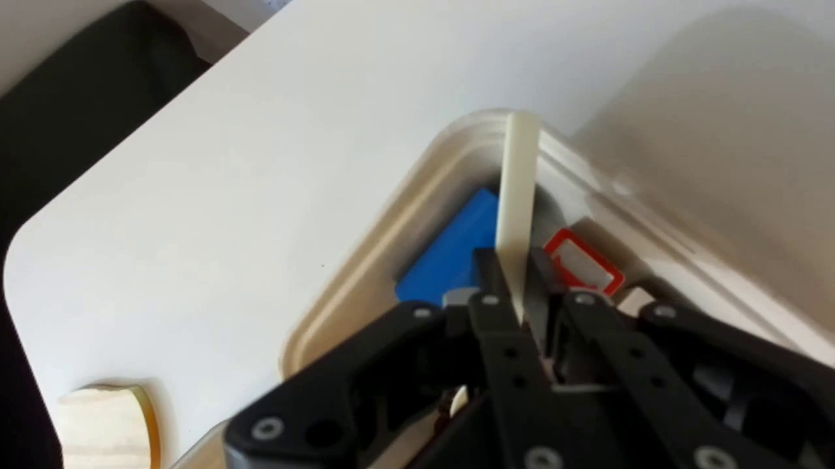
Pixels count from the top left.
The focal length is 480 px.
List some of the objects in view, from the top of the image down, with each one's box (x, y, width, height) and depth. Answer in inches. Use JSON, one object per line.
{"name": "black chair", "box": [0, 1, 209, 467], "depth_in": 27.1}
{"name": "beige plastic bin", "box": [280, 110, 555, 357], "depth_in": 7.5}
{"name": "blue box", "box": [395, 189, 103, 117], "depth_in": 7.7}
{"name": "red and white box", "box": [544, 228, 80, 68], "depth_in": 7.2}
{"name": "light wooden block", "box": [55, 386, 105, 83], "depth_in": 10.9}

